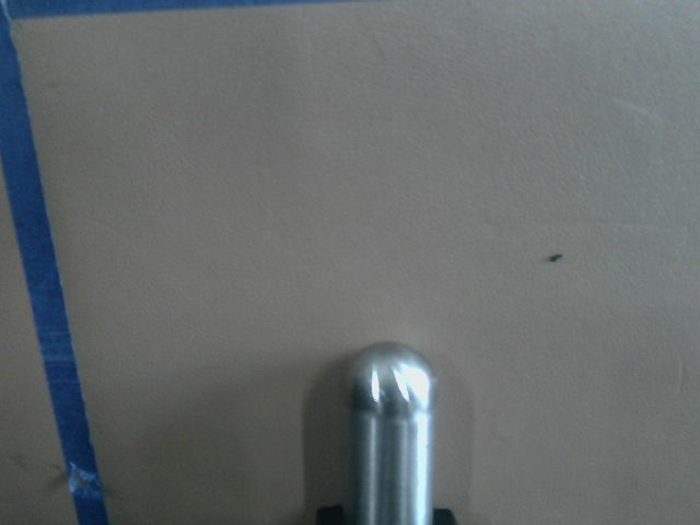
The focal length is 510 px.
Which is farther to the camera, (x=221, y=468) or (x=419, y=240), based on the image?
(x=221, y=468)

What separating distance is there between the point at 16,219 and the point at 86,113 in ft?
0.12

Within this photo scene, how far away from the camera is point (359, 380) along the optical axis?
13.5cm

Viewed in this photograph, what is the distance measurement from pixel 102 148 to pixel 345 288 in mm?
71

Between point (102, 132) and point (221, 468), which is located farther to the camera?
point (221, 468)

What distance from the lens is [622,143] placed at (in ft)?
0.40

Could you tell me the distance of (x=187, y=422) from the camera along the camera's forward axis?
0.15m

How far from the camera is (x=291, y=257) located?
0.436 ft

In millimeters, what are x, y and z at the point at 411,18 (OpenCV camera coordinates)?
(14, -57, 117)

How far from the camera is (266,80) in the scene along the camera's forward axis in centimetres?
12.1

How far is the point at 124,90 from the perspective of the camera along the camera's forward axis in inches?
4.85

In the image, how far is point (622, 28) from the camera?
0.379 ft

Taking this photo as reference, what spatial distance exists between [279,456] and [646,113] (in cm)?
13.3

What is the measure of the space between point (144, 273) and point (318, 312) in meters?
0.05

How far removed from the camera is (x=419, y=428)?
0.446 ft

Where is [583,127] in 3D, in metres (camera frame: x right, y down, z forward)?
(0.056, -0.033, 0.122)

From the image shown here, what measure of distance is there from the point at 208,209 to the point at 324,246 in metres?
0.03

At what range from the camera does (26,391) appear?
14.6 cm

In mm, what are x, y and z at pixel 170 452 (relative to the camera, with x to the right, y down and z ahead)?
(-53, 55, 150)

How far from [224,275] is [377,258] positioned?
4.1cm
